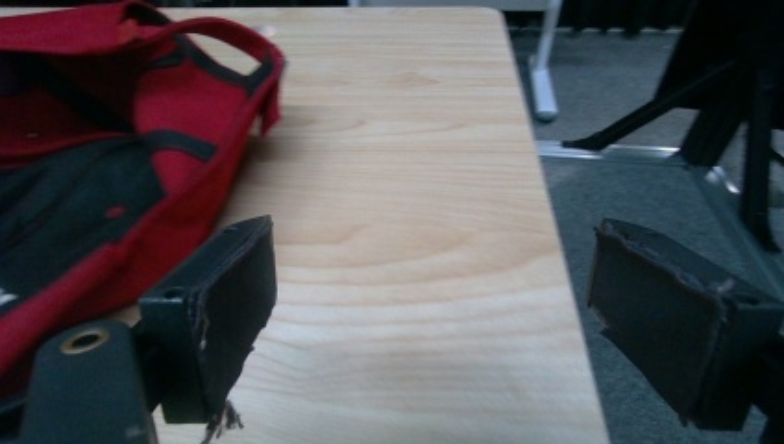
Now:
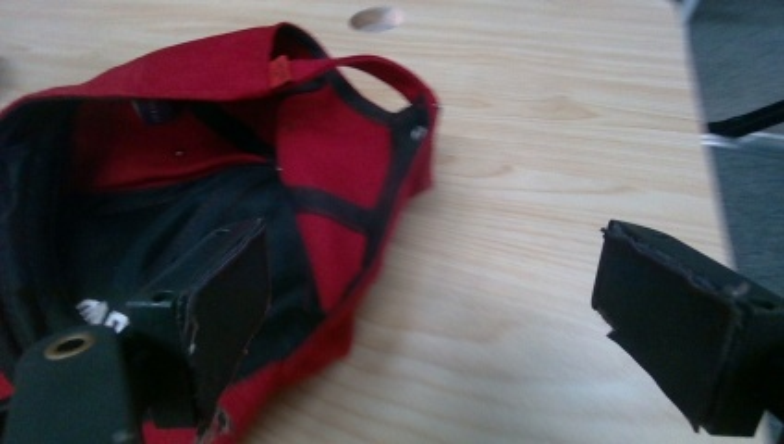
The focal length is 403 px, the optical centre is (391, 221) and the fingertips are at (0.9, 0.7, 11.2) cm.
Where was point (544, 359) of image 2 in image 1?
[392, 247]
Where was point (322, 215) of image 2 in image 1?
[176, 150]
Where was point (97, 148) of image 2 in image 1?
out of view
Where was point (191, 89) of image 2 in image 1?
[32, 45]
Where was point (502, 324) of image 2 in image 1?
[354, 228]
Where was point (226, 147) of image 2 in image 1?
[86, 126]
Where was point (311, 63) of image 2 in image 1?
[159, 27]
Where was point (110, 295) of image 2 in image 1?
out of view
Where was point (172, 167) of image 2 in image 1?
[24, 147]
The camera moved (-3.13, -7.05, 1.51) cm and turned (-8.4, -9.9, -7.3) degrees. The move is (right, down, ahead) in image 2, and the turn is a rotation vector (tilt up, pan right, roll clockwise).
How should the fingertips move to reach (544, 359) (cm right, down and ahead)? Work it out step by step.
Match in image 1: (392, 247)
Lens distortion: small
With the camera's turn undone = (392, 247) rotated by (8.4, 9.9, 7.3) degrees = (463, 192)
Shift in y = 192 − 359 = -167 px
Pixels from centre = 192 − 221 = -29 px
Depth = (focal length × move down − pixels from centre × move ahead) ÷ shift = (403 × (-7.05) − (-29) × 1.51) ÷ (-167) = (-2841.15 − (-43.79)) ÷ (-167) = -2797.36 ÷ (-167) = 16.8 cm
Right of the camera = (x − centre x) × depth ÷ focal length = (544 − 391) × 16.8 ÷ 403 = 6.4 cm
Down from the camera = (y − centre y) × depth ÷ focal length = (359 − 221) × 16.8 ÷ 403 = 5.8 cm
From the fingertips = (right, down, depth) − fingertips = (6.4, 5.8, 16.8) − (0.9, 0.7, 11.2) = (5.5, 5.1, 5.6) cm
If I closed now, would that point be between the fingertips? no
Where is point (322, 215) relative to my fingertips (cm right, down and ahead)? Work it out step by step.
Match in image 1: (176, 150)
Lens distortion: small
With the camera's turn undone = (176, 150) rotated by (8.4, 9.9, 7.3) degrees = (266, 72)
Shift in y = 72 − 215 = -143 px
Pixels from centre = 72 − 221 = -149 px
Depth = (focal length × move down − pixels from centre × move ahead) ÷ shift = (403 × (-7.05) − (-149) × 1.51) ÷ (-143) = (-2841.15 − (-224.99)) ÷ (-143) = -2616.16 ÷ (-143) = 18.3 cm
Right of the camera = (x − centre x) × depth ÷ focal length = (322 − 391) × 18.3 ÷ 403 = -3.1 cm
Down from the camera = (y − centre y) × depth ÷ focal length = (215 − 221) × 18.3 ÷ 403 = -0.3 cm
From the fingertips = (right, down, depth) − fingertips = (-3.1, -0.3, 18.3) − (0.9, 0.7, 11.2) = (-4.0, -1.0, 7.1) cm
If I closed now, would that point be between the fingertips? no
